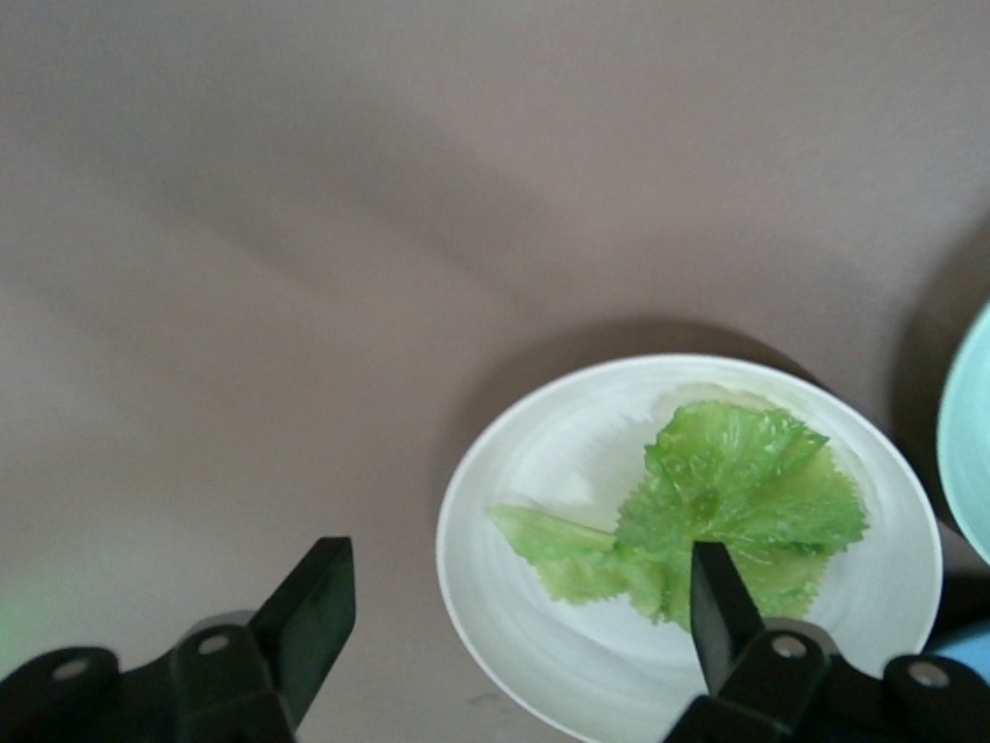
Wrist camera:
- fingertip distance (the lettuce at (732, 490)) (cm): 15.3
